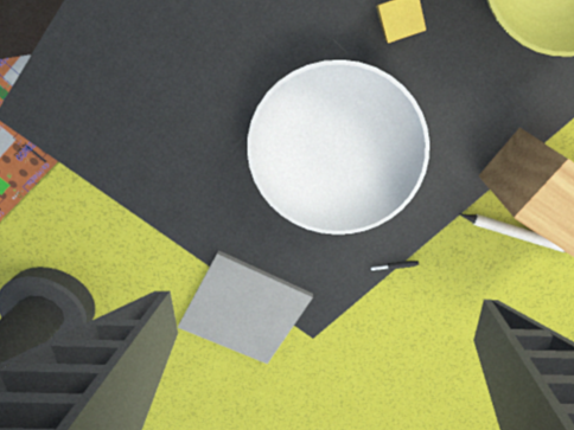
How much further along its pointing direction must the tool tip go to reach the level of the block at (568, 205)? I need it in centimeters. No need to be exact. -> 21 cm
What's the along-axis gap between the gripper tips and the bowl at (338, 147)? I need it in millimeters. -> 291 mm
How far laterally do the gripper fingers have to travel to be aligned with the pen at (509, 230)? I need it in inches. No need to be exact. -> 7 in right
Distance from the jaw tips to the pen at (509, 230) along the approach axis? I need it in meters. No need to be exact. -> 0.28 m
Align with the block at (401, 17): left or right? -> right
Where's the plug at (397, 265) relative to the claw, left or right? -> right
